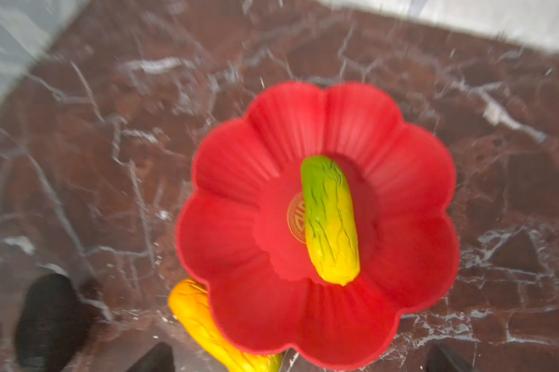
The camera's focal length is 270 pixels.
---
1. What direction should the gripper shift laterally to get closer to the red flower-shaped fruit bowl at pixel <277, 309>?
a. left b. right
a
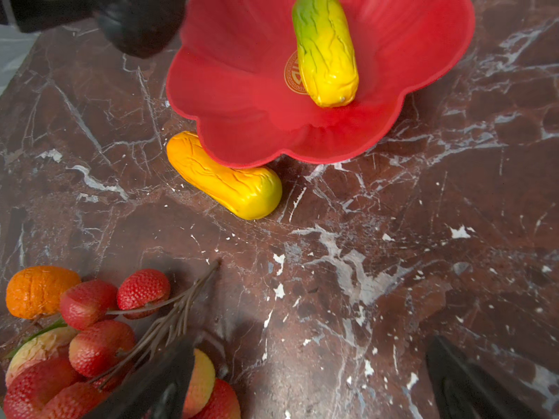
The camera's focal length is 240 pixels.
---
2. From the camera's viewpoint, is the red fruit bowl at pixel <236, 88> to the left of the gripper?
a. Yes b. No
a
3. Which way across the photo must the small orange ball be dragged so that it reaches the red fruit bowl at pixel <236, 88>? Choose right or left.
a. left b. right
b
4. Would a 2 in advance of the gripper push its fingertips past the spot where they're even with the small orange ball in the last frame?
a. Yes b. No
b
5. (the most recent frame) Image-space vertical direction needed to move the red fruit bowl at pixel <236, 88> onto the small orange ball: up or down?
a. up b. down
b
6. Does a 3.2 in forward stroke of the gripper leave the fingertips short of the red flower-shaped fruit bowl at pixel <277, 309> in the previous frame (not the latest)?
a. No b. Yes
b
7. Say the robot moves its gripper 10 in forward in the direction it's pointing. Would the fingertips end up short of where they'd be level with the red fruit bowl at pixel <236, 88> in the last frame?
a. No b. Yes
a
